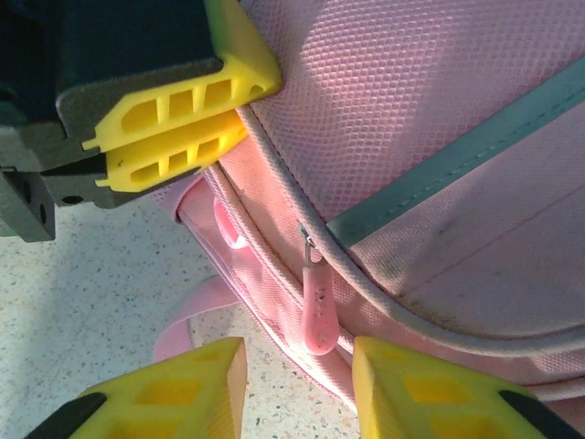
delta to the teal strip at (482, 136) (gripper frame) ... 4.1 centimetres to the right, then 5.4 centimetres up, then 1.3 centimetres forward
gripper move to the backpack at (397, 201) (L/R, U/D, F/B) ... 2.4 centimetres to the right, then 3.9 centimetres up, then 1.2 centimetres forward
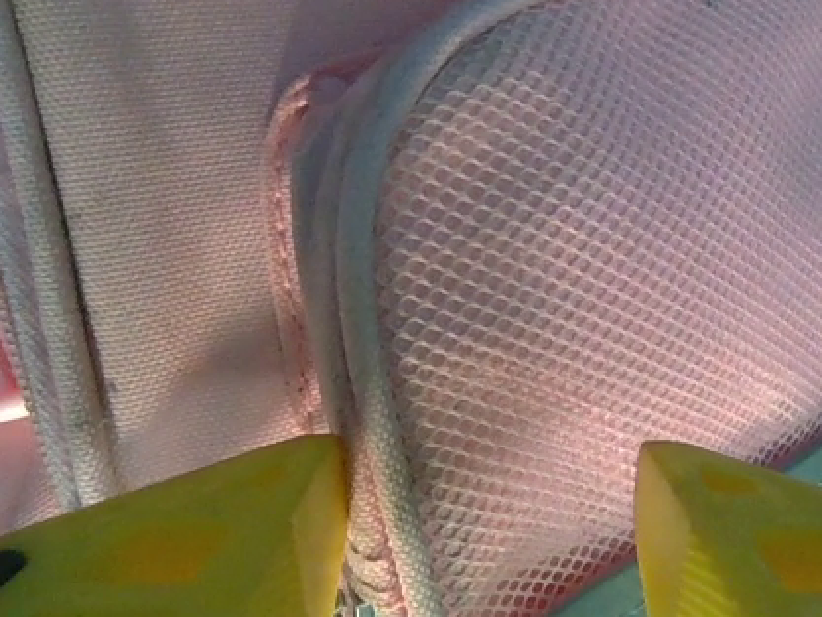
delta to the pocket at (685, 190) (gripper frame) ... 3.1 centimetres to the right, then 1.7 centimetres up, then 4.5 centimetres forward
